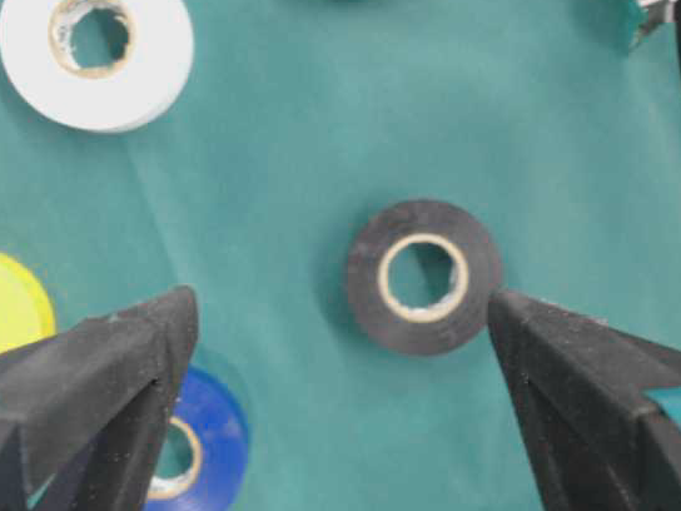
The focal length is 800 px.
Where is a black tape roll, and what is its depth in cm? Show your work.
Pixel: (438, 327)
Edge pixels: (395, 350), (448, 204)
Size in pixels = √((448 - 395)² + (350 - 204)²) = 155 px
True size ≈ 6.4 cm
Distance = focal length · true size / size in pixels = 800 · 6.4 / 155 = 33.0 cm
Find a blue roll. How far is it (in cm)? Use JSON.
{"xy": [188, 502], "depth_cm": 33.8}
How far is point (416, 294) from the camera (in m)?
0.353
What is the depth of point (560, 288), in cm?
35.4
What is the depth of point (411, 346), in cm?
33.1
